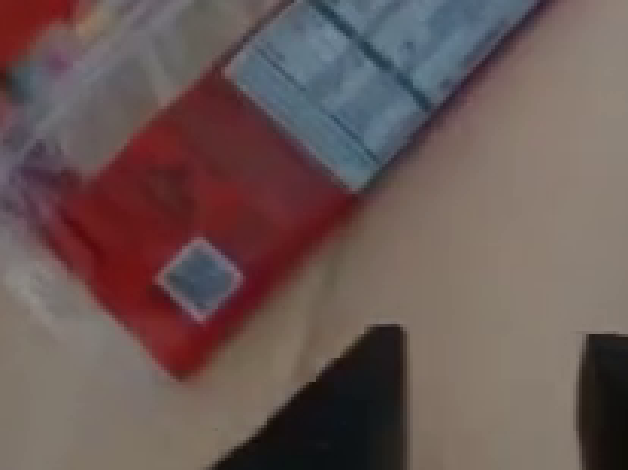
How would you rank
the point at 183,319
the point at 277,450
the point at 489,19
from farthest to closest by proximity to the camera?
the point at 489,19
the point at 183,319
the point at 277,450

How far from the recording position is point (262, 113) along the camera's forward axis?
0.217 meters

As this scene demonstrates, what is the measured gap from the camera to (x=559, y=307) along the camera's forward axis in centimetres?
20.8

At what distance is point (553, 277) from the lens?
0.210 m

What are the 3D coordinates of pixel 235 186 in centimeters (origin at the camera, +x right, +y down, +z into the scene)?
(-1.6, -1.0, 21.1)

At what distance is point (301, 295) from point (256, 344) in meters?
0.014

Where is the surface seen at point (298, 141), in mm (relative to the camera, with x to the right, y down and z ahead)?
(-3, -20, 215)

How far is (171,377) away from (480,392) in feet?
0.211

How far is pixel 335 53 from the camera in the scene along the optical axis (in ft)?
0.726

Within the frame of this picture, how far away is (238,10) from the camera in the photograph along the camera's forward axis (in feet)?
0.739

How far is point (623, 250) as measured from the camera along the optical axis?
0.692 feet

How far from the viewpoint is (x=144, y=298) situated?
0.675ft

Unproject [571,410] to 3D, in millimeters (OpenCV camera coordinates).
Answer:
(54, 37, 202)

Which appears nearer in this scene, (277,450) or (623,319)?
(277,450)

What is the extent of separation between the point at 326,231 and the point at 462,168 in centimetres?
3.4

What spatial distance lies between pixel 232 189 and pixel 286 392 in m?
0.044

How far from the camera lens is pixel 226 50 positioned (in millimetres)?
222

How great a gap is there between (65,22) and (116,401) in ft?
0.280

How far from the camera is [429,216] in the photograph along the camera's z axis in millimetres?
216

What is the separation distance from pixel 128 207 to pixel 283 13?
0.056m

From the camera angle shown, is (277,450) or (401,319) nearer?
(277,450)

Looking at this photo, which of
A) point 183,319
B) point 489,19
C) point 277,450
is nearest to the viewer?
point 277,450

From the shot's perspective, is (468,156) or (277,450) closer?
(277,450)
